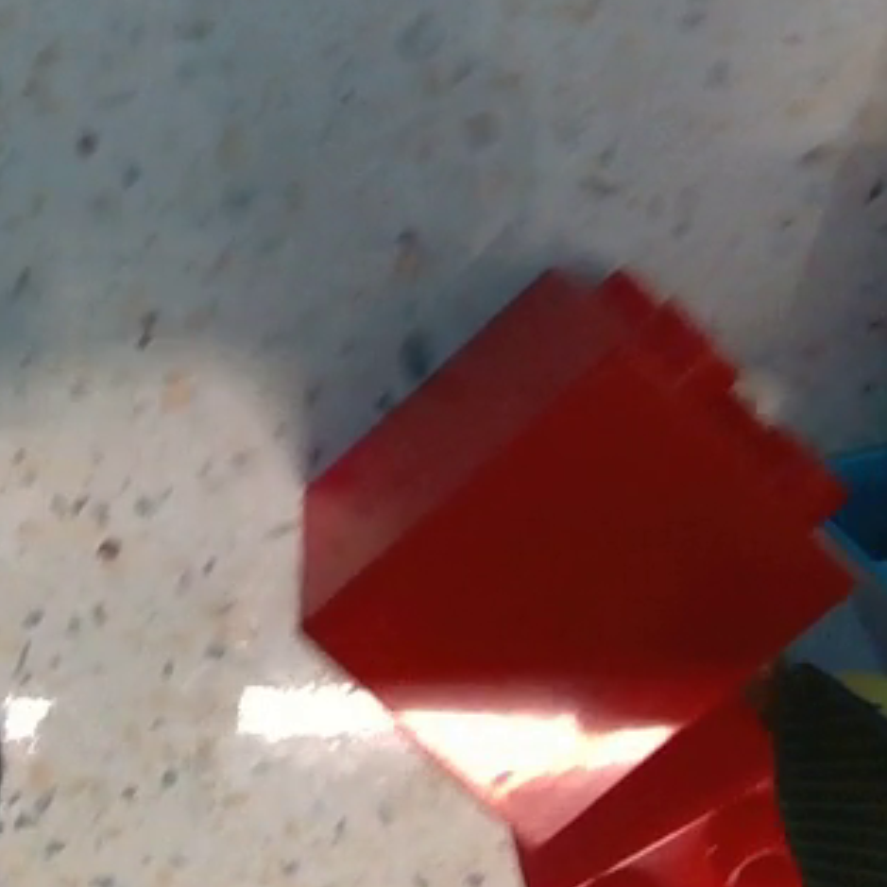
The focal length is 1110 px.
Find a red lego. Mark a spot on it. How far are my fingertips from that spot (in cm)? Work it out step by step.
Where the fingertips would meet: at (386, 726), depth: about 9.3 cm
Red lego: at (562, 551), depth: about 9.3 cm
Ahead = object depth - fingertip depth = 9.3 - 9.3 = 0.0 cm
Right of the fingertips: about 1.5 cm
Down from the fingertips: about -1.5 cm
Distance = sqrt(ahead^2 + right^2 + down^2) = sqrt(0.0^2 + 1.5^2 + (-1.5)^2) = 2.1 cm
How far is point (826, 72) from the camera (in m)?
0.12
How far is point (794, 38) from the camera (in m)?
0.11
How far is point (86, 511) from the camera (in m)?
0.12
